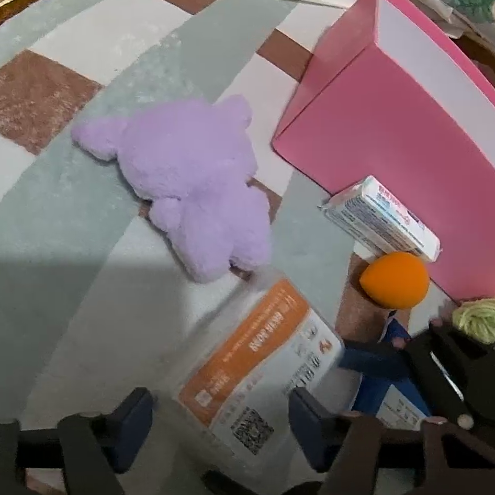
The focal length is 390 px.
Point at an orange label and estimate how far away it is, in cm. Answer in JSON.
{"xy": [271, 323], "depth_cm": 17.3}
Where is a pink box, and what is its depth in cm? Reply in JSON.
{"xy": [387, 101], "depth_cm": 18.2}
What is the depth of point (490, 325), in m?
0.245
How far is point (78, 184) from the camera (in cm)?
18.4
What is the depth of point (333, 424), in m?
0.104
